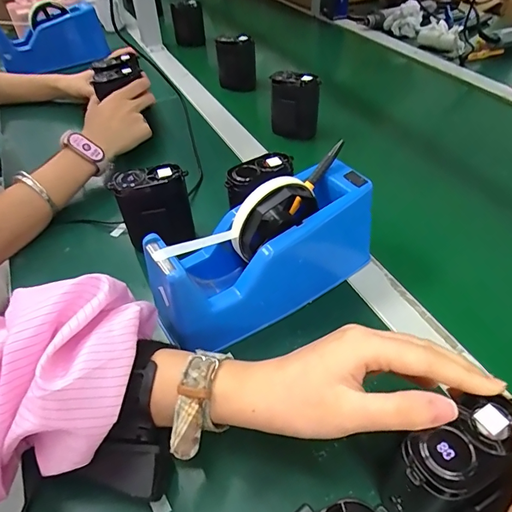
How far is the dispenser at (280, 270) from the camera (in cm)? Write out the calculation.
Opposite edges: (155, 305), (370, 218)
Actual size: about 19.7 cm
Size in the image = sqrt((370 - 155)^2 + (305 - 218)^2) = 232 px
Focal length: about 410 px
Distance from the camera = focal length * actual size / size in the image = 410 * 19.7 / 232 = 34.8 cm
